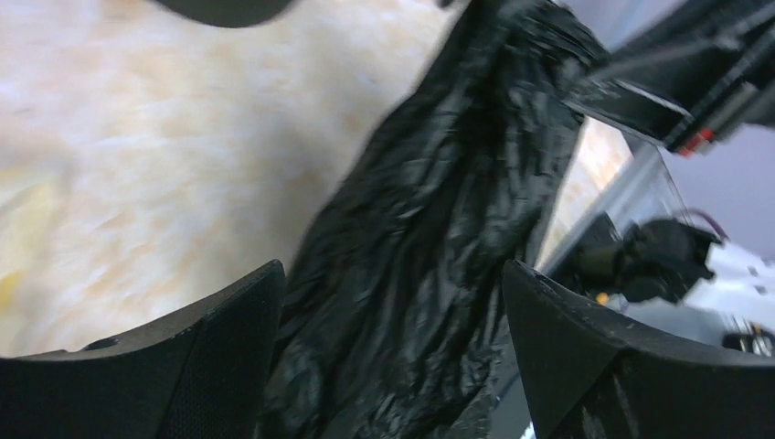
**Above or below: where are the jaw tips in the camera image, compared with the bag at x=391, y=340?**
above

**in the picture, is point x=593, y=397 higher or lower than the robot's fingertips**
lower

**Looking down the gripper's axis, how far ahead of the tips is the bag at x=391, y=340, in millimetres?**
8 mm

